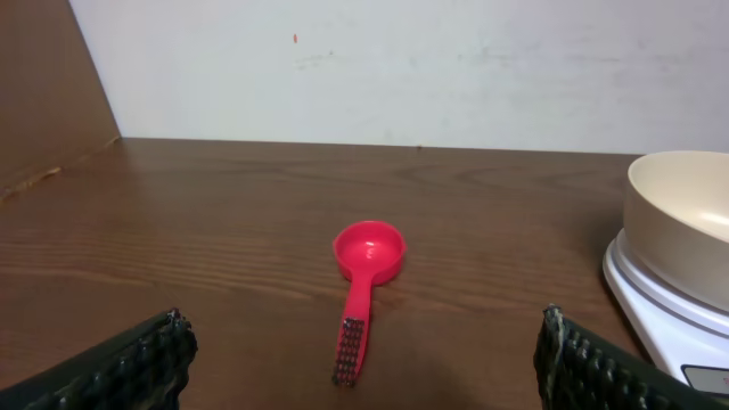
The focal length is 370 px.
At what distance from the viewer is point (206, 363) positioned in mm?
272

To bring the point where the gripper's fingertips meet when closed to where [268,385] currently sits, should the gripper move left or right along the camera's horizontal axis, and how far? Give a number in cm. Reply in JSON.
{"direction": "left", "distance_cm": 6.8}

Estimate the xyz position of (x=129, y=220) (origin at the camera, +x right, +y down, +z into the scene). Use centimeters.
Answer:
(-28.5, 1.8, 43.9)

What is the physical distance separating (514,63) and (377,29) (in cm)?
20.1

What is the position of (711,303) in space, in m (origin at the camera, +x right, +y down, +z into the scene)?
(0.236, 0.067, 0.252)

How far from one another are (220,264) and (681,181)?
0.441 meters

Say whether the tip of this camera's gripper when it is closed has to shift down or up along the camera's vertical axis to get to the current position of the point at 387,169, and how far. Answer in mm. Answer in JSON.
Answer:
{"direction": "up", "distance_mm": 87}

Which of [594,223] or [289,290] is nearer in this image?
[289,290]

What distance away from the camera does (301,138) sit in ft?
2.072

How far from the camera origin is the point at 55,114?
554mm

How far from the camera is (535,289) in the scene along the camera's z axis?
0.330 m

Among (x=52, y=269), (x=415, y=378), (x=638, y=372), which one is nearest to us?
(x=638, y=372)

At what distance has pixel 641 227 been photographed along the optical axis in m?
0.274

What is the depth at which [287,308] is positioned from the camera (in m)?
0.318

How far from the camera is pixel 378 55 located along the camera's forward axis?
1.783 ft

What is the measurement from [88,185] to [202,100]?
21.4 cm

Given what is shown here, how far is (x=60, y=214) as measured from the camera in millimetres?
455

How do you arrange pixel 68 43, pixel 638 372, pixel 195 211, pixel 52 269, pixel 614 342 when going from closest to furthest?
pixel 638 372
pixel 614 342
pixel 52 269
pixel 195 211
pixel 68 43

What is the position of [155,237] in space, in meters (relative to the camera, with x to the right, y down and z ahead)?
(-0.236, 0.035, 0.409)

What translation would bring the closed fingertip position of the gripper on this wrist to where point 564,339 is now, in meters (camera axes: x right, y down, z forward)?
(0.048, -0.002, -0.008)

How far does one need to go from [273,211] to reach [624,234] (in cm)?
36.3

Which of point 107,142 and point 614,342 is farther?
point 107,142

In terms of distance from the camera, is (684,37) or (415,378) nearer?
(415,378)

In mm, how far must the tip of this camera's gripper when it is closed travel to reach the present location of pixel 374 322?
217

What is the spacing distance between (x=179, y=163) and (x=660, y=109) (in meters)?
0.729

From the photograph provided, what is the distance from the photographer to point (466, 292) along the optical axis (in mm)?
330

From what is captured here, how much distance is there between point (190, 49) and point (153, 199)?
25.7 centimetres
